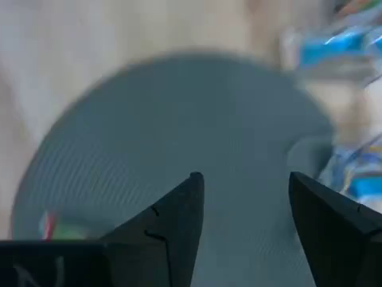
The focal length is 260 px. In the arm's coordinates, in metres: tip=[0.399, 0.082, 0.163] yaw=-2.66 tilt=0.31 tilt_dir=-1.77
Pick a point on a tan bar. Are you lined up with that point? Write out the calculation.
Tan bar: at (61, 228)
Spot straight below the gripper: (206, 141)
Gap right in the picture ≈ -0.145 m
Gap up in the picture ≈ -0.082 m
Picture right, in the arm's axes = (cos(yaw), sin(yaw)) = (cos(-2.66), sin(-2.66)) = (-0.886, -0.463)
Picture up, in the arm's axes = (-sin(yaw), cos(yaw)) = (0.463, -0.886)
Move = gap right × picture right + gap up × picture up = -0.145 × (-0.886, -0.463) + (-0.082) × (0.463, -0.886) = (0.091, 0.140) m
New position = tip + move = (0.399, 0.082) + (0.091, 0.140) = (0.490, 0.222) m
Length of the move = √(0.091² + 0.140²) = 0.167 m
Lined up (within 0.02 m)? 0.167 ≥ 0.02, so no
